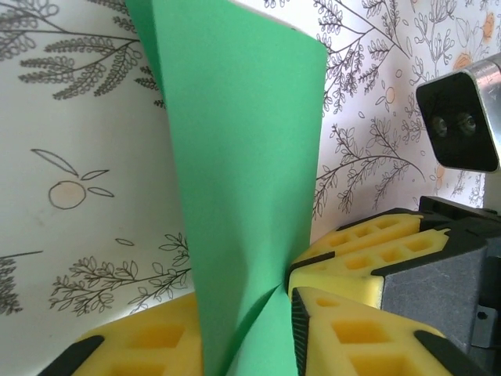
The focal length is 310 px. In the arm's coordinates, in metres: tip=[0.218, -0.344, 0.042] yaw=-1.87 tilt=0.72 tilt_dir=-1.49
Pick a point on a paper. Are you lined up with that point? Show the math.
Paper: pixel (243, 157)
Where the gripper would land if it went straight down: (249, 293)
Gap right in the picture ≈ -0.003 m
Gap up in the picture ≈ 0.044 m
Picture right, in the arm's axes = (cos(yaw), sin(yaw)) = (cos(-1.87), sin(-1.87)) = (-0.295, -0.956)
Picture up, in the arm's axes = (-sin(yaw), cos(yaw)) = (0.956, -0.295)
Move = gap right × picture right + gap up × picture up = -0.003 × (-0.295, -0.956) + 0.044 × (0.956, -0.295) = (0.043, -0.010) m
Target = tip + move = (0.218, -0.344) + (0.043, -0.010) = (0.261, -0.354) m
Distance to move = √(0.043² + (-0.010)²) = 0.044 m
Lined up (within 0.02 m)? 0.044 ≥ 0.02, so no
